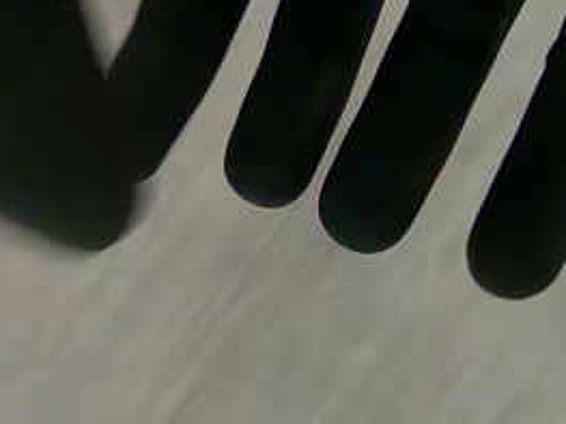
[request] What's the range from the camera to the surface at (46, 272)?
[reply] 27.9 inches.
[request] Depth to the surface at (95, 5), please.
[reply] 29.9 inches.
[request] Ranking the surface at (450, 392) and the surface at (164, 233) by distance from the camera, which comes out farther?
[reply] The surface at (164, 233).
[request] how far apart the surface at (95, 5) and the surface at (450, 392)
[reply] 17.9 inches.
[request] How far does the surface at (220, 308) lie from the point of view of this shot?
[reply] 25.6 inches.
